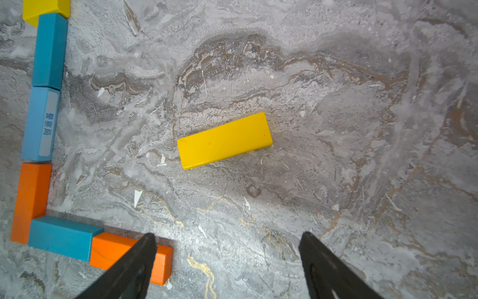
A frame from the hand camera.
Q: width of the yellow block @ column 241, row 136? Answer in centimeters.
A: 3.0 centimeters.
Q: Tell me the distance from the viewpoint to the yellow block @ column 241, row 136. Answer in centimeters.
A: 15.9 centimeters.
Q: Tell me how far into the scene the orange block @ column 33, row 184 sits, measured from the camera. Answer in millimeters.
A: 203 millimeters.
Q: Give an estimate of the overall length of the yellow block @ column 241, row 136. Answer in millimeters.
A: 91 millimeters.
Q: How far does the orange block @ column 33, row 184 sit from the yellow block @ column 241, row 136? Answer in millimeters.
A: 259 millimeters.
